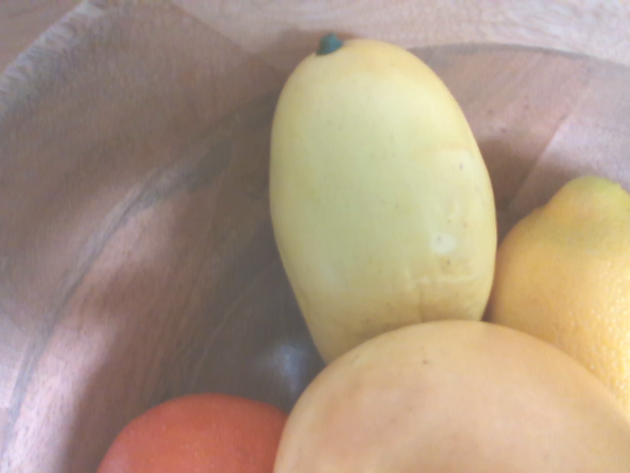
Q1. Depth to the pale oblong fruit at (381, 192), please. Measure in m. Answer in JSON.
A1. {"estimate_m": 0.122}

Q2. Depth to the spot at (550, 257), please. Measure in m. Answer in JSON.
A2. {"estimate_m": 0.144}

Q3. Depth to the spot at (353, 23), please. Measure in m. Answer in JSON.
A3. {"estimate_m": 0.141}

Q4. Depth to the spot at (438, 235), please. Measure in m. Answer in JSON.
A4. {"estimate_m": 0.124}

